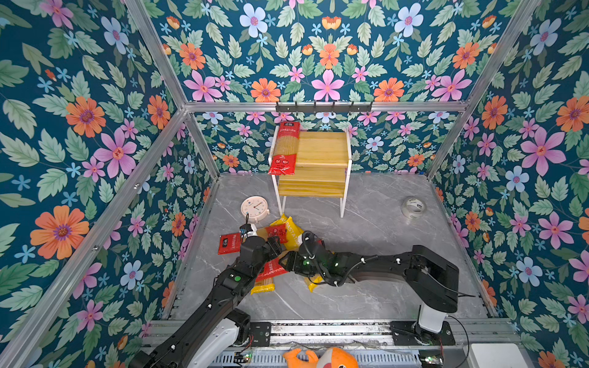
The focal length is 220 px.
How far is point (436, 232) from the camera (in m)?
1.006
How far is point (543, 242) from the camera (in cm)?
67.0
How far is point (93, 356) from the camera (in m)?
0.583
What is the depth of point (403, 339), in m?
0.743
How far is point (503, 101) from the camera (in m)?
0.796
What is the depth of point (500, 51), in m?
0.774
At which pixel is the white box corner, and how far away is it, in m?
(475, 358), 0.671 m
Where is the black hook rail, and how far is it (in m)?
(296, 108), 0.936 m
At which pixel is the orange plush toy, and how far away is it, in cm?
(332, 357), 64.3 cm
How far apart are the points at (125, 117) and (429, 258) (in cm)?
92.5
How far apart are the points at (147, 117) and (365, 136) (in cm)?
88.6
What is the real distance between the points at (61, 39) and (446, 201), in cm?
145.9
